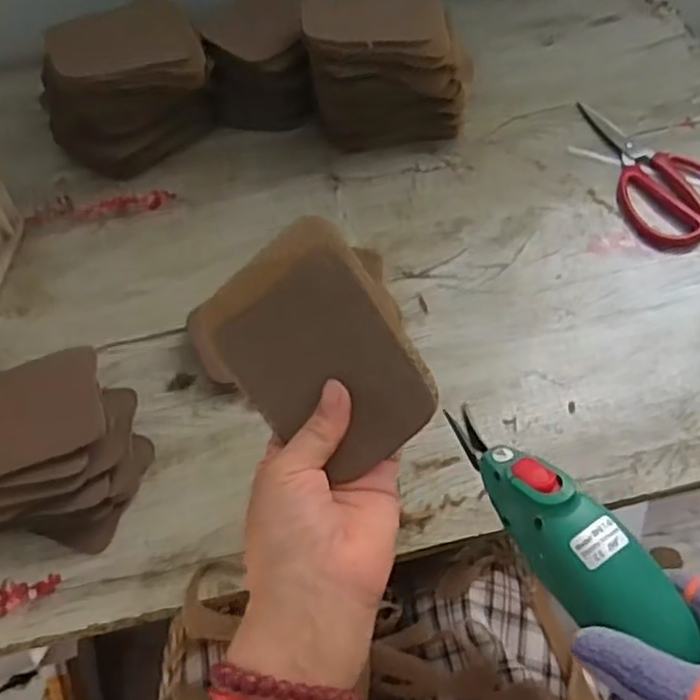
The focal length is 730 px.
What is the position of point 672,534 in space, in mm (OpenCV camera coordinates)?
(474, 271, 1058)

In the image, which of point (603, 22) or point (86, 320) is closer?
point (86, 320)

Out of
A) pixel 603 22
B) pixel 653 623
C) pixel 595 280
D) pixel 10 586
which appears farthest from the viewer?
pixel 603 22

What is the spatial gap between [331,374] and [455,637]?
20.8 centimetres

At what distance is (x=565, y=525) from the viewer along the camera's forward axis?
0.328 metres

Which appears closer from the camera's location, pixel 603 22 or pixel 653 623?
pixel 653 623

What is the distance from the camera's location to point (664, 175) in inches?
26.18

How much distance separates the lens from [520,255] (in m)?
0.625

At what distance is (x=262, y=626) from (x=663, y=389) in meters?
0.363

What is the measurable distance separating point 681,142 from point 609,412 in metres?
0.324

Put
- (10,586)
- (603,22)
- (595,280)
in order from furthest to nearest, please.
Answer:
(603,22) → (595,280) → (10,586)

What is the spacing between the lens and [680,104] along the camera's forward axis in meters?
0.729

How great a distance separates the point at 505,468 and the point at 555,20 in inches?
25.87

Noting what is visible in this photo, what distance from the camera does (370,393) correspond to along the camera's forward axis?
0.383m

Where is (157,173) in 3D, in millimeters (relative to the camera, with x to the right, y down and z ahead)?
(-188, -172, 722)

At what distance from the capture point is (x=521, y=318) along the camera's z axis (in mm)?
586

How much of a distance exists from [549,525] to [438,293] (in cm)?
30.3

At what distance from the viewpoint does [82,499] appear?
18.43 inches

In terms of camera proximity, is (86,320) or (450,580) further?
(86,320)

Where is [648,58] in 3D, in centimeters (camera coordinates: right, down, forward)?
(31.5, -30.7, 76.9)

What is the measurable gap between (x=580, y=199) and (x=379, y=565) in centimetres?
44.6

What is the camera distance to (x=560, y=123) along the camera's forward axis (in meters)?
0.722

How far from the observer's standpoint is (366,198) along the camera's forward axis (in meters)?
0.673
